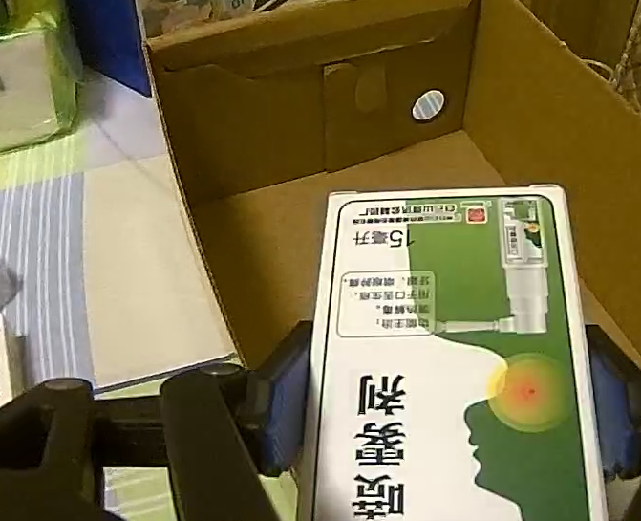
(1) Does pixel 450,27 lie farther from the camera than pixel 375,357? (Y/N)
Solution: Y.
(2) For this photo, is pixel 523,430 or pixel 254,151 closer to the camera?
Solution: Pixel 523,430.
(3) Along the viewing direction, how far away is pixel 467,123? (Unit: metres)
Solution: 0.498 meters.
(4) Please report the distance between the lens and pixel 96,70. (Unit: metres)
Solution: 0.565 meters.
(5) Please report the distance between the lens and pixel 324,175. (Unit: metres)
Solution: 0.482 meters.
